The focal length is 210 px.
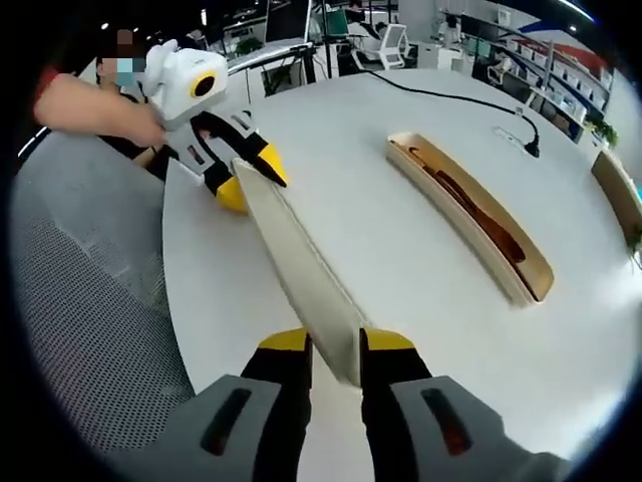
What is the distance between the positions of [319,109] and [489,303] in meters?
0.40

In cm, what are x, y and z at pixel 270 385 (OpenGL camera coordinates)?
(-2.0, -5.0, -5.5)

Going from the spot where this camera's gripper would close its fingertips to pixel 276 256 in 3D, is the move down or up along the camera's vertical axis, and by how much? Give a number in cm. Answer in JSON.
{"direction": "up", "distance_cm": 4.0}

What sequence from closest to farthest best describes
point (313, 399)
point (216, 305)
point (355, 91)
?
point (313, 399) → point (216, 305) → point (355, 91)

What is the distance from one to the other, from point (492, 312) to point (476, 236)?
0.221ft

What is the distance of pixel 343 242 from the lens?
0.18 m

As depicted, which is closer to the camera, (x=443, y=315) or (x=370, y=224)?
(x=443, y=315)

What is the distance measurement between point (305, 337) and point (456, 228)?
16.6 cm

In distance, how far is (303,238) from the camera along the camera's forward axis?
0.590ft

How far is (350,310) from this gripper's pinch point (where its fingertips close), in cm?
1.3

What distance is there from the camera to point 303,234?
0.608ft

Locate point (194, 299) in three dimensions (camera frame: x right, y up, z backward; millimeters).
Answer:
(-128, -60, -160)

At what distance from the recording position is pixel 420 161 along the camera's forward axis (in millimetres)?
217

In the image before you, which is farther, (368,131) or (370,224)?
(368,131)

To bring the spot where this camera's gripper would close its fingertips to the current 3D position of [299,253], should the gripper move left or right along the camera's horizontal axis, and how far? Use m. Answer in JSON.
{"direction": "left", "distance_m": 0.036}

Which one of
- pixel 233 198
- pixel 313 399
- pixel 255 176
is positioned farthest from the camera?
pixel 255 176

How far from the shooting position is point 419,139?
0.760 feet

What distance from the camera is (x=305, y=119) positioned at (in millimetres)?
332

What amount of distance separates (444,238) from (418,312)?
74 millimetres

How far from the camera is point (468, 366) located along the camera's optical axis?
10.9 cm

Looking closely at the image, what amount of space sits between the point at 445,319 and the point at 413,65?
4.00 m

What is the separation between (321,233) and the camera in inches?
7.46

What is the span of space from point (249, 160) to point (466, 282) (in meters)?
0.25

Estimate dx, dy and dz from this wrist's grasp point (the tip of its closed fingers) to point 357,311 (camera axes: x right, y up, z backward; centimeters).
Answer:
(0.7, 0.0, -1.7)

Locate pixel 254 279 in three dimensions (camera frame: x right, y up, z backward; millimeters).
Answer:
(-66, -38, -168)

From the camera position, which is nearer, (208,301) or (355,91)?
(208,301)

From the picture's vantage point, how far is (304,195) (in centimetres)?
21.9
